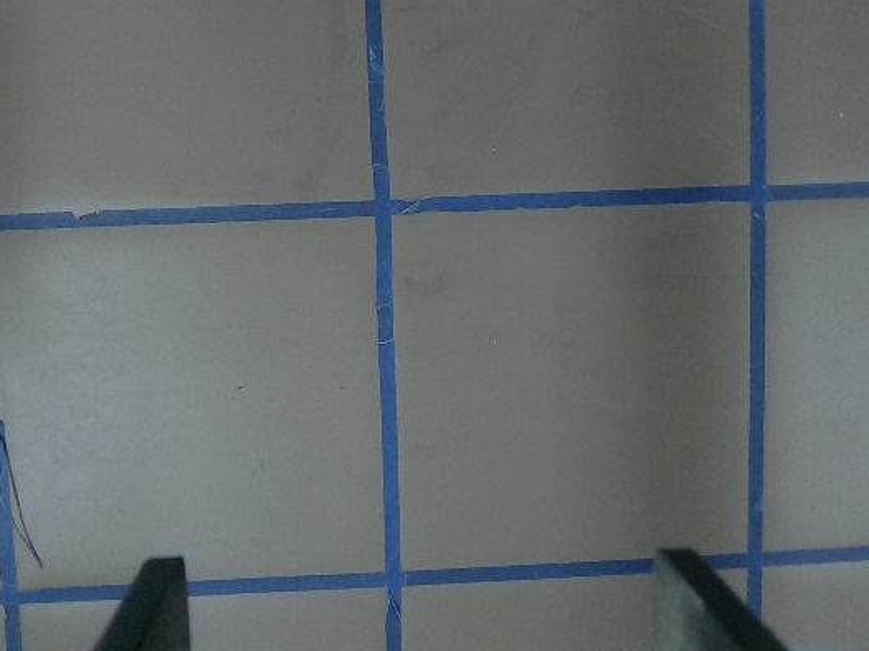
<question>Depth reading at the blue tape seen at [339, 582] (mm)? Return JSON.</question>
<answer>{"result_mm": 499}</answer>
